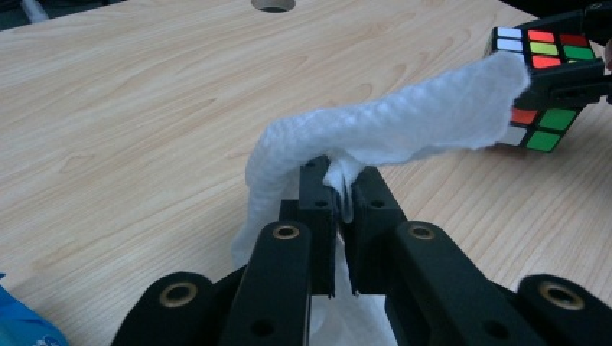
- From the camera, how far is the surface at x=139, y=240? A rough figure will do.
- It's about 17 centimetres away.
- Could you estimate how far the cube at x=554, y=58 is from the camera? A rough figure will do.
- Somewhere near 18 centimetres.
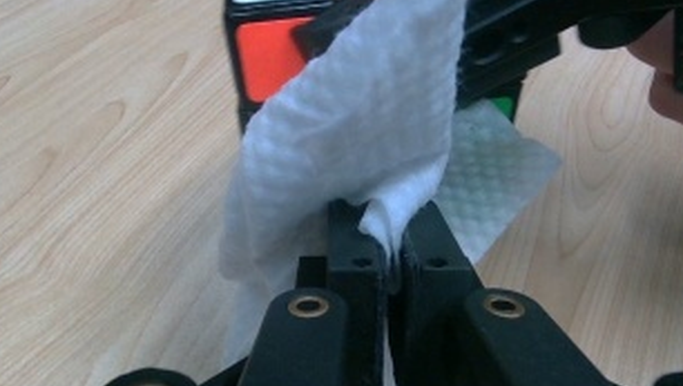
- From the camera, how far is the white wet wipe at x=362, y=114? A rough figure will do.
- It's about 8 centimetres away.
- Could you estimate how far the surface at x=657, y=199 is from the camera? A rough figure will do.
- Somewhere near 23 centimetres.
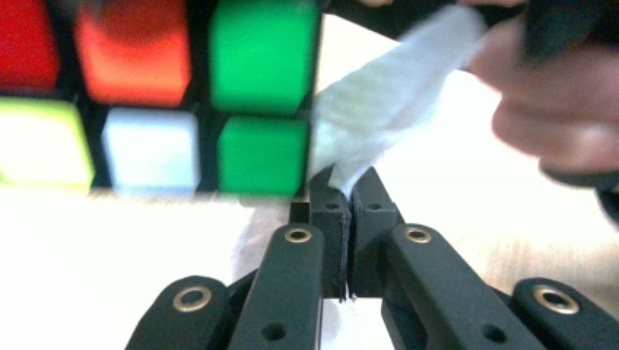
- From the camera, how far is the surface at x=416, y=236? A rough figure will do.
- It's about 7 centimetres away.
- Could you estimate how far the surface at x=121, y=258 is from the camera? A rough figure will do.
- Somewhere near 15 centimetres.
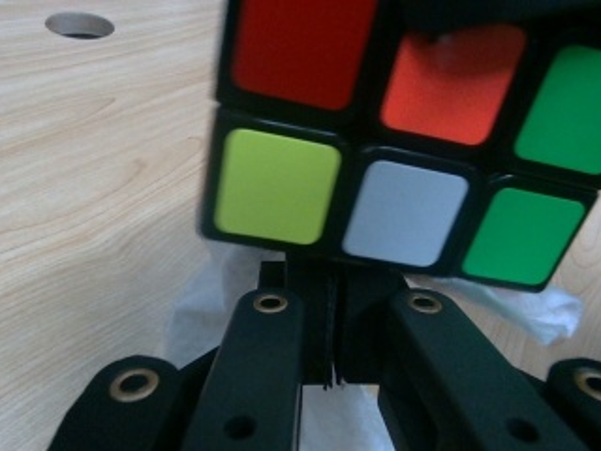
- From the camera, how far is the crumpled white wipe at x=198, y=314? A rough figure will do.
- It's about 17 centimetres away.
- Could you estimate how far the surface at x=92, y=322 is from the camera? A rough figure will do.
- Somewhere near 16 centimetres.
